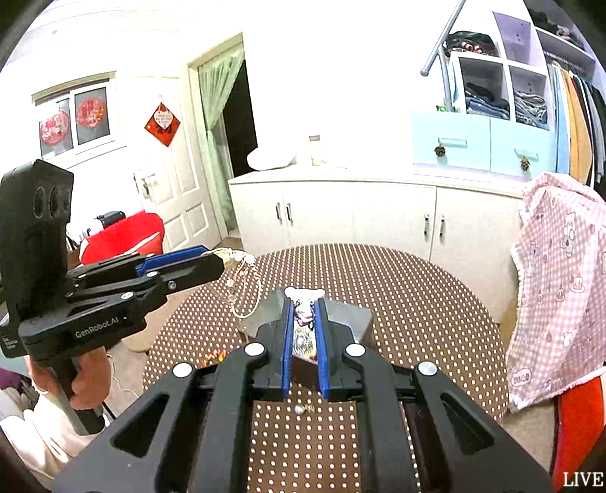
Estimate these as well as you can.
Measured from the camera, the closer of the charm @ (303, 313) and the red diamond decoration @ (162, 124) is the charm.
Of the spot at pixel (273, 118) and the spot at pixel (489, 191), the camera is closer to the spot at pixel (489, 191).
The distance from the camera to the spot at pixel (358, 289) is 16.0 inches.
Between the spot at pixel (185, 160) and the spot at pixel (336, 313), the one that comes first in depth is the spot at pixel (336, 313).
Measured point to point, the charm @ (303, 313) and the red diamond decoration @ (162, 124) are 84.5 inches apart.
